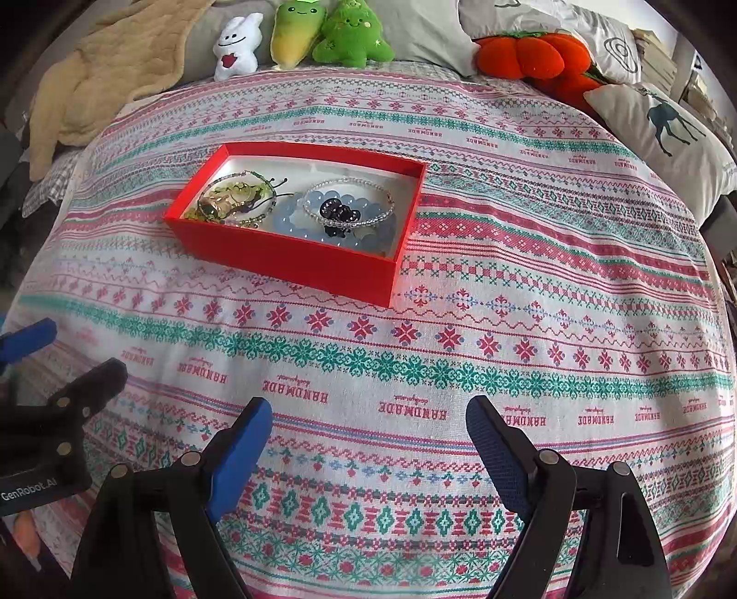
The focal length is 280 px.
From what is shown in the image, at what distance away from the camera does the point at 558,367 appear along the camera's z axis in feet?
0.566

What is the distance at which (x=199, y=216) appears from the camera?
0.169 m

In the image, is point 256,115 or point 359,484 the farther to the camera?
point 256,115

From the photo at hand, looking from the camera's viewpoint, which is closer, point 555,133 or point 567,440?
point 567,440

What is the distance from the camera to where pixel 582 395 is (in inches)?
6.38

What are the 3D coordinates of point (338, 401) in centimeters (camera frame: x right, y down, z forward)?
(-1.9, 4.6, 16.5)

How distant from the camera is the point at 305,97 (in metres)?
0.293

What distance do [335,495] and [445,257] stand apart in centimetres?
18.1

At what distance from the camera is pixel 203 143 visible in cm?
26.3

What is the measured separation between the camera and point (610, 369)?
6.63 inches

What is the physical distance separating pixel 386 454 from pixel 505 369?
0.096m

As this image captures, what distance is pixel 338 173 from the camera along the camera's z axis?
0.194 m

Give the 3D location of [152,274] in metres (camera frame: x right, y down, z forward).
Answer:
(-0.197, -0.045, 0.200)

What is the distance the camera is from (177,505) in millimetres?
49

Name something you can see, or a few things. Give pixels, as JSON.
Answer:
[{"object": "clear bead bracelet", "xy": [350, 184]}, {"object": "pale blue bead bracelet", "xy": [295, 217]}]

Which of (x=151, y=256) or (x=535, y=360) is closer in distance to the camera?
(x=535, y=360)

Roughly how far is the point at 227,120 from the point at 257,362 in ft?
1.217

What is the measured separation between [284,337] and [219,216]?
99mm
